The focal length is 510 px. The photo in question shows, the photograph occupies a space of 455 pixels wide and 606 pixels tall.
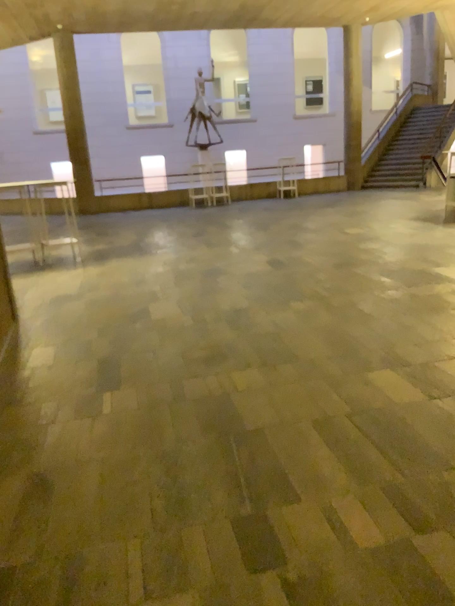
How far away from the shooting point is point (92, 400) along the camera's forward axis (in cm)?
312

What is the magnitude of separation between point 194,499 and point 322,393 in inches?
45.1

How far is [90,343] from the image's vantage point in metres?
4.10

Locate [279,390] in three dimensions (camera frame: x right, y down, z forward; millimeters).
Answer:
(320, 567, 3070)

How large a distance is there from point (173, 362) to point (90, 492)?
4.70 feet

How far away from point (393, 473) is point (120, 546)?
1.18m

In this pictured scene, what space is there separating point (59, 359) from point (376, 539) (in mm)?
2674

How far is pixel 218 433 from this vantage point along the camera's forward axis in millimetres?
2650

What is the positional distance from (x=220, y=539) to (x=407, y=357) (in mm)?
2030

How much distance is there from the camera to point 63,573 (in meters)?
1.82

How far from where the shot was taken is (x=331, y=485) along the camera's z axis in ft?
7.14

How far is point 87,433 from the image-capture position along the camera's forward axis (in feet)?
8.98

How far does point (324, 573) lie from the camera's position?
173 centimetres

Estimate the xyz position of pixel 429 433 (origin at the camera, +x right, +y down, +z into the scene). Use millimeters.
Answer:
(1000, 676, 2520)

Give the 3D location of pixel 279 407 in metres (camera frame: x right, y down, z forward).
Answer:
(0.30, 0.62, 2.88)

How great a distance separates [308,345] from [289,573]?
2125 mm

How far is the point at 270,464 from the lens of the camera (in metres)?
2.36

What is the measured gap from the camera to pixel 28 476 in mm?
2408
